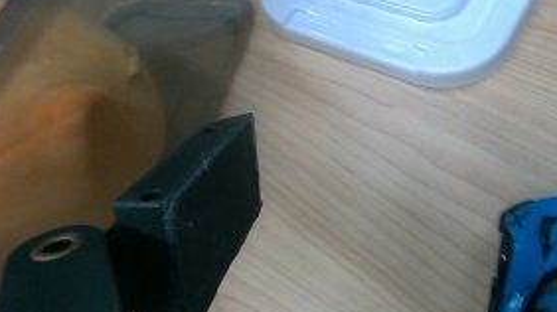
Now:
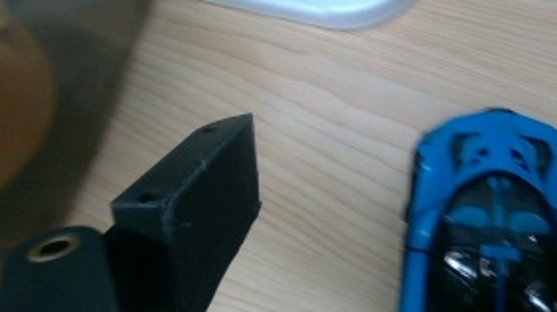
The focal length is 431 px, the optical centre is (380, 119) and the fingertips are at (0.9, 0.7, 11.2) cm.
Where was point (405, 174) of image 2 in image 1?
[490, 245]
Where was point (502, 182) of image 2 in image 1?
out of view
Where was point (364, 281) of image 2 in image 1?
out of view
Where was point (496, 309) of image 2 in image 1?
out of view
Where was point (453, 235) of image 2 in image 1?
out of view
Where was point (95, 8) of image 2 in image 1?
[194, 38]
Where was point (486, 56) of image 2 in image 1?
out of view
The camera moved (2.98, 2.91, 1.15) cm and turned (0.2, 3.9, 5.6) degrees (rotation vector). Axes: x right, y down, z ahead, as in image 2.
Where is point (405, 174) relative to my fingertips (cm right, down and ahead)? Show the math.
Same point in image 1: (490, 245)
Lens distortion: small
With the camera's turn undone = (490, 245) rotated by (-0.2, -3.9, -5.6) degrees = (471, 235)
Shift in x = 471 - 405 = 66 px
Pixels from centre = 471 - 380 = 91 px
Depth = (focal length * move right - pixels from centre * move ahead) / shift = (431 * 2.98 - 91 * 1.15) / 66 = (1284.38 - 104.65) / 66 = 1179.73 / 66 = 17.9 cm
Right of the camera = (x - centre x) * depth / focal length = (405 - 380) * 17.9 / 431 = 1.0 cm
Down from the camera = (y - centre y) * depth / focal length = (174 - 119) * 17.9 / 431 = 2.3 cm
Offset = (right, down, depth) - fingertips = (1.0, 2.3, 17.9) - (0.9, 0.7, 11.2) = (0.1, 1.6, 6.7) cm
Would the fingertips close on that exact spot? no
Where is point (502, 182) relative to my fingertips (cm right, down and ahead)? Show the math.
Same point in image 1: out of view, so can't triangulate
Depth by eye ~ 15.4 cm
Right of the camera = (x - centre x) * depth / focal length = (502 - 380) * 15.4 / 431 = 4.4 cm
Down from the camera = (y - centre y) * depth / focal length = (182 - 119) * 15.4 / 431 = 2.3 cm
Offset = (right, down, depth) - fingertips = (4.4, 2.3, 15.4) - (0.9, 0.7, 11.2) = (3.5, 1.6, 4.2) cm
Would the fingertips close on that exact spot? no
